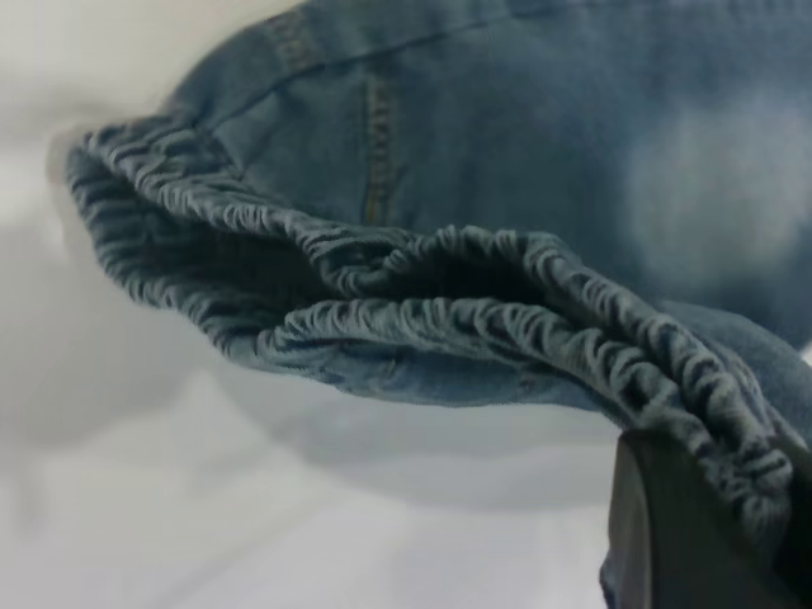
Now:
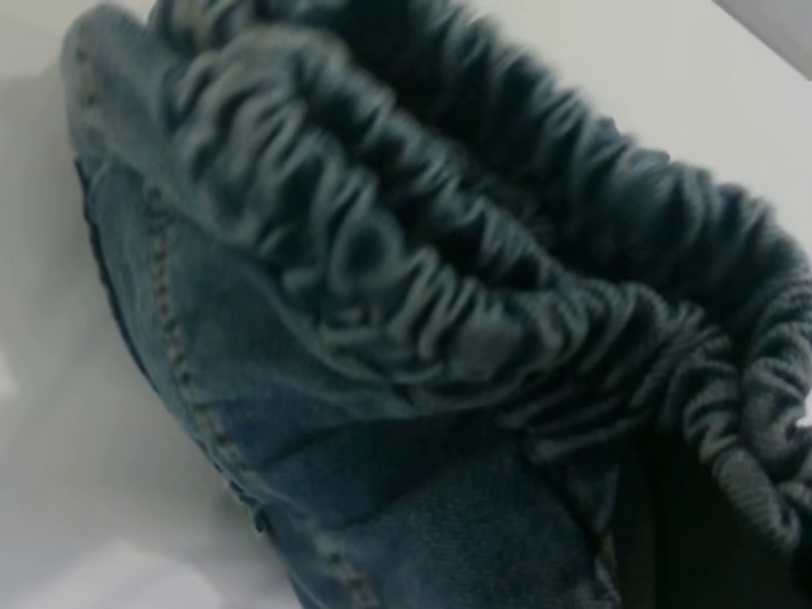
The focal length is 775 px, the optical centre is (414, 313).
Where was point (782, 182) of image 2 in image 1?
out of view
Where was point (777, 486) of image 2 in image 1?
on the gripper
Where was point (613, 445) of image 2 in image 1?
moved
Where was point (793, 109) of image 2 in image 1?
out of view
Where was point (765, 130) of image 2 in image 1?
out of view
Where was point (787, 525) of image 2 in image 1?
on the gripper
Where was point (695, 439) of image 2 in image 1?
on the gripper
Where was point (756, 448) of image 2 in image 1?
on the gripper
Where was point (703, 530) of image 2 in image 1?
on the gripper
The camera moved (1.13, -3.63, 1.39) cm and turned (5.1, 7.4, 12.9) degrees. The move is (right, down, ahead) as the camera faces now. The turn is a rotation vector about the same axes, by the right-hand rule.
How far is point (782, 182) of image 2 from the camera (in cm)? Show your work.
In image 1: out of view, so can't triangulate
Depth: about 67.9 cm
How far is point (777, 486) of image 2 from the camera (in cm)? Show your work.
In image 1: it moves with the camera, so can't triangulate
Depth: about 10.5 cm
